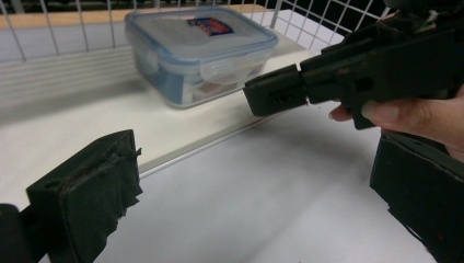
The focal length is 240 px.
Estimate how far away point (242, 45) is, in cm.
20.1
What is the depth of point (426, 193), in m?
0.069
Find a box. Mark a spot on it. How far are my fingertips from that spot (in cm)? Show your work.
Where the fingertips would meet: at (253, 145), depth ≈ 11.2 cm
Box: at (204, 48), depth ≈ 18.3 cm
Ahead = object depth - fingertip depth = 18.3 - 11.2 = 7.1 cm
Right of the fingertips ≈ -3.1 cm
Down from the fingertips ≈ -7.0 cm
Distance = sqrt(ahead^2 + right^2 + down^2) = sqrt(7.1^2 + (-3.1)^2 + (-7.0)^2) = 10.4 cm
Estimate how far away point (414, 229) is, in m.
0.072
